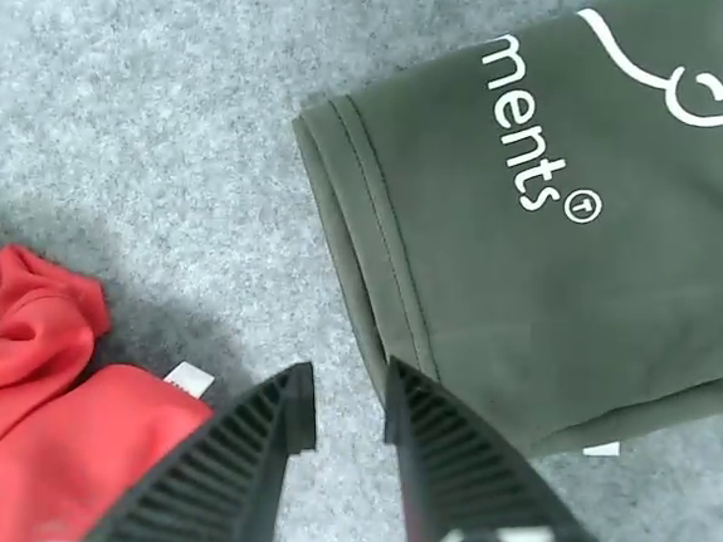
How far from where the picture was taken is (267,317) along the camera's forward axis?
229mm

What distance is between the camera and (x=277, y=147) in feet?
0.712

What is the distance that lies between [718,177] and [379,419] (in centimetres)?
15.7

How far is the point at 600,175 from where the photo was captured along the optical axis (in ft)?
0.699

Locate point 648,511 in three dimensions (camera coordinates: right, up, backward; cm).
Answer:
(12.0, -10.1, -24.0)

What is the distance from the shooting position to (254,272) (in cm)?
22.6

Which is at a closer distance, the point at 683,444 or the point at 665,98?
the point at 665,98

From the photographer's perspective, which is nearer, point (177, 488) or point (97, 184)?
point (177, 488)

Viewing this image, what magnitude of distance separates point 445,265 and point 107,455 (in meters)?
0.137

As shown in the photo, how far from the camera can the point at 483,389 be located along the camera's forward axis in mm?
232

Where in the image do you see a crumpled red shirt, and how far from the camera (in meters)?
[35,408], 0.184 meters

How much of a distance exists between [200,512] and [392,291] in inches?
5.79

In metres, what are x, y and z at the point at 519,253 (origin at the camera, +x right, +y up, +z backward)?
(0.061, 0.007, -0.221)

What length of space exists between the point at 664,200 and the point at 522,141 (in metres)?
0.057

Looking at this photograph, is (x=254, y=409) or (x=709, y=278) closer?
(x=254, y=409)

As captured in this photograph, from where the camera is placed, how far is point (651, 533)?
0.242 meters

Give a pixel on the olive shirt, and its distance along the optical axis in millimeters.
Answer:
(551, 296), 224 millimeters

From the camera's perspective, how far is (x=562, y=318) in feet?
0.739

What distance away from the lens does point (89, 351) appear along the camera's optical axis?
0.665ft
